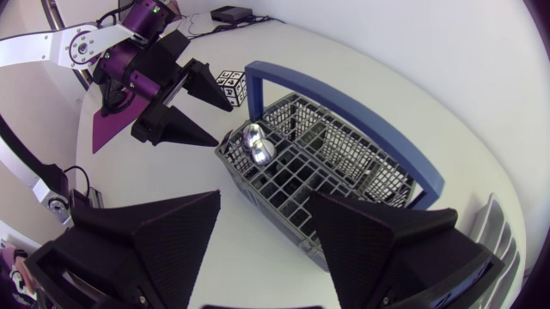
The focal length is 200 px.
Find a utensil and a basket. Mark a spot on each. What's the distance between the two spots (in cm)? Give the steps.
Utensil: at (264, 151), depth ≈ 22.0 cm
Basket: at (310, 134), depth ≈ 24.3 cm
Difference in the image plane ≈ 6.2 cm
Depth difference = 24.3 - 22.0 = 2.3 cm
Total distance = sqrt(difference in the image plane^2 + depth difference^2) = sqrt(6.2^2 + 2.3^2) = 6.6 cm
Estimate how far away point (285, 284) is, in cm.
23.4
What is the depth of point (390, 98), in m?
0.43
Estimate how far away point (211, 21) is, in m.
0.89
